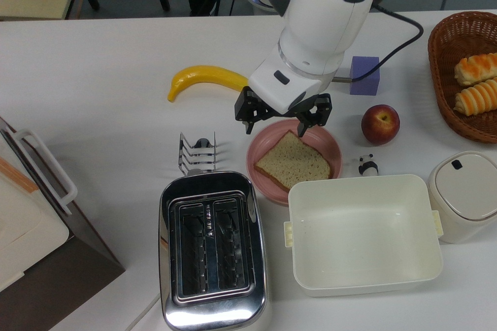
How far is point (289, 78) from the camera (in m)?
0.56
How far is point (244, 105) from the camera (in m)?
0.66
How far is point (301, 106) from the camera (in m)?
0.64
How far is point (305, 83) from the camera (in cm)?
56.2
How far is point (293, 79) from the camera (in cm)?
56.0
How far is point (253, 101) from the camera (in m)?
0.67
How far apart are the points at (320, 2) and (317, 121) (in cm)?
28.3
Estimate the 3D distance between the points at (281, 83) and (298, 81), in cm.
2.2
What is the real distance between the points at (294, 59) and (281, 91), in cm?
4.4
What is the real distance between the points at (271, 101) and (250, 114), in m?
0.15
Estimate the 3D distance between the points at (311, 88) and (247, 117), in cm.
16.5
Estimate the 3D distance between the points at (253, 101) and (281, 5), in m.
0.17
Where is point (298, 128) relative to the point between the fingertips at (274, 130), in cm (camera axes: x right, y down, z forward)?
4.1, -0.4, 1.3
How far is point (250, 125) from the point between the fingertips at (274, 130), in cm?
5.6
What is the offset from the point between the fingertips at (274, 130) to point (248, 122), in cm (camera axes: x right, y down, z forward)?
-3.7, -0.7, -4.4
